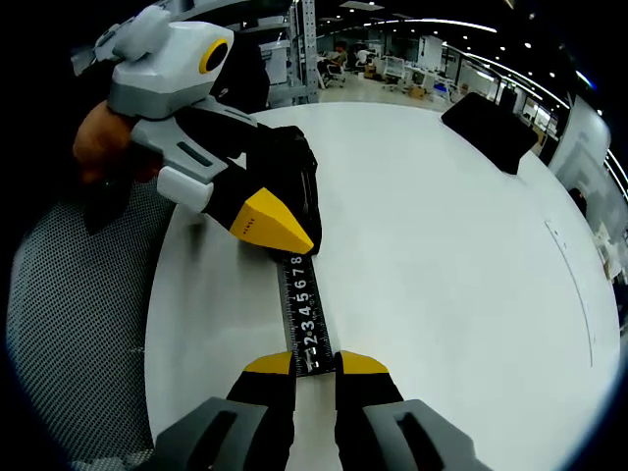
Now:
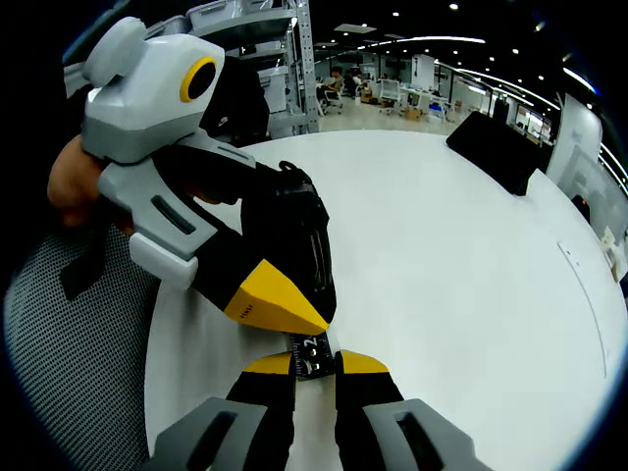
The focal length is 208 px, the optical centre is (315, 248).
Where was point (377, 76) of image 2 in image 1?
[382, 52]
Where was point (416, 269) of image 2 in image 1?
[399, 222]
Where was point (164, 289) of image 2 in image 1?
[169, 241]
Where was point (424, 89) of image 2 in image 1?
[429, 69]
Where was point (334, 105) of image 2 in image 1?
[336, 79]
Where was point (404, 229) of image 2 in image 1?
[391, 188]
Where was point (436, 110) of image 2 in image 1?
[441, 90]
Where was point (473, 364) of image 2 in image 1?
[451, 312]
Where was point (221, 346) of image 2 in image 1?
[220, 284]
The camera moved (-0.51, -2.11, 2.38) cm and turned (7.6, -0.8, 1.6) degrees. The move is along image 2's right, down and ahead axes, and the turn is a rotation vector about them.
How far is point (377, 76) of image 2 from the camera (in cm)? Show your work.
In image 1: (382, 52)
Lens distortion: too large to triangulate
Estimated depth ≈ 318.9 cm
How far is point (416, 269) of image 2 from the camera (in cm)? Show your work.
In image 1: (399, 222)
Lens distortion: too large to triangulate
Estimated depth ≈ 17.1 cm
